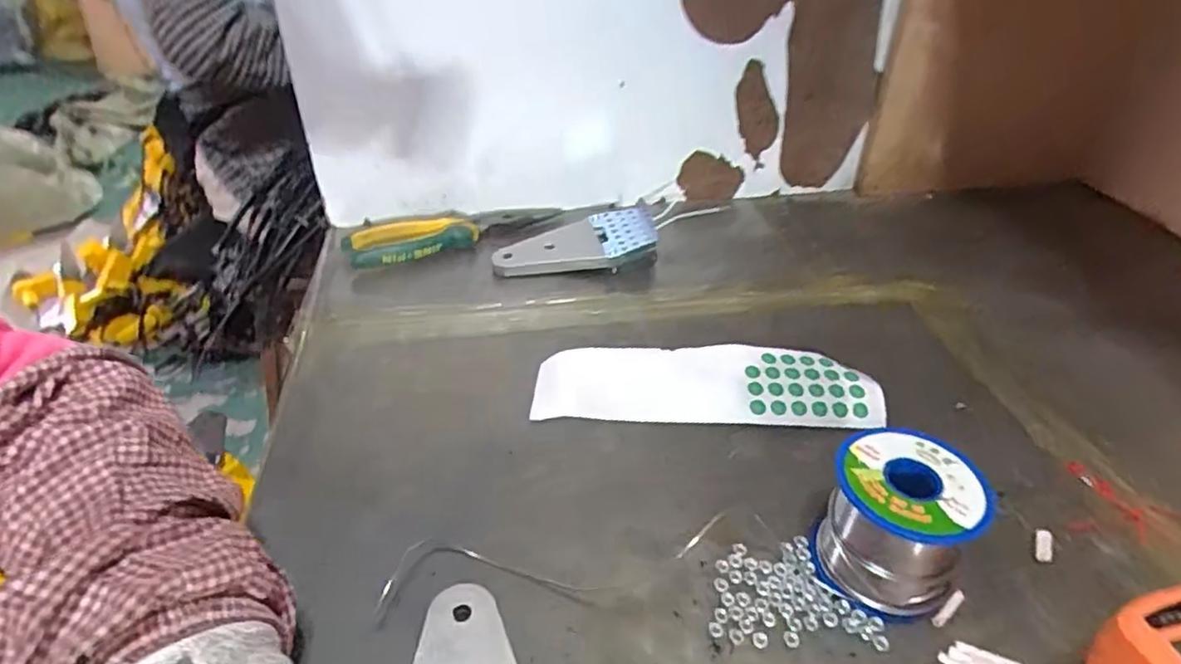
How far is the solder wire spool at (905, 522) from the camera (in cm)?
31.4
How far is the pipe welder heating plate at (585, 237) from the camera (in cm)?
56.7
